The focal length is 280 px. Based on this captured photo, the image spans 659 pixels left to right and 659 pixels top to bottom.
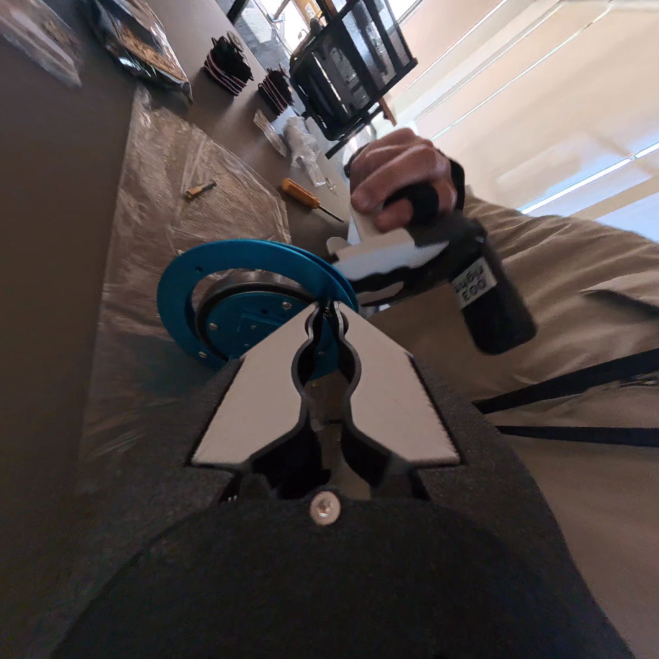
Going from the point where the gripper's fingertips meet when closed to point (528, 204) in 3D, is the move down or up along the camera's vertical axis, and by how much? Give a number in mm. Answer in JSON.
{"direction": "up", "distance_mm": 986}

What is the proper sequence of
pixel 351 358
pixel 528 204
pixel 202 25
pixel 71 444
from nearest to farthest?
1. pixel 351 358
2. pixel 71 444
3. pixel 202 25
4. pixel 528 204

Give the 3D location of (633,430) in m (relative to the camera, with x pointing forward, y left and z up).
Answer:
(0.211, -0.232, -0.077)

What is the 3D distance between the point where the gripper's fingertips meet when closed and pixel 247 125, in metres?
0.35

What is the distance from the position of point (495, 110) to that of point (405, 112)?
223.4 centimetres

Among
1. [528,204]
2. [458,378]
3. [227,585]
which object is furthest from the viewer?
[528,204]

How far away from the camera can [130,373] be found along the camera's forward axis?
6.43 inches

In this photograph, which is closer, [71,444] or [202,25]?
[71,444]

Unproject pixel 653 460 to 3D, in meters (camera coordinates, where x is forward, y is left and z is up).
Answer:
(0.203, -0.238, -0.097)

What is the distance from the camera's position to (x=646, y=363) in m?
0.22

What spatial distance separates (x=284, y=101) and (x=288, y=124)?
1.76 inches

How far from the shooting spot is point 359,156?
204 mm

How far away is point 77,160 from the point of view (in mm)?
182

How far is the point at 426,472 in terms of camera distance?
0.06 metres

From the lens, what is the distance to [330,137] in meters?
1.97

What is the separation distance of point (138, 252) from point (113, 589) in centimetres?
20.3

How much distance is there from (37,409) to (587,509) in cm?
34.9

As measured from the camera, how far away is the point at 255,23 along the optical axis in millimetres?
2552

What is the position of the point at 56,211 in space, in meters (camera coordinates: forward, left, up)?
(0.162, 0.161, 0.069)

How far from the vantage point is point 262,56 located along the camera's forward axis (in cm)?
242.9

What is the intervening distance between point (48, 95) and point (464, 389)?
1.375 ft

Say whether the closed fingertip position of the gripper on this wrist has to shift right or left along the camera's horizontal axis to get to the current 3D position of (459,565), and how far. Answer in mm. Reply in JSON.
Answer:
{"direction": "right", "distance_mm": 21}

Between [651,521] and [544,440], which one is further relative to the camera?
[544,440]

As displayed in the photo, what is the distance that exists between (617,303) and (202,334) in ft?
1.20

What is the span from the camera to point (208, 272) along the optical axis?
0.14 metres

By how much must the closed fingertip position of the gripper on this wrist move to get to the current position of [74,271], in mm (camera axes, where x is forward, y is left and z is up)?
(7, 147, 19)
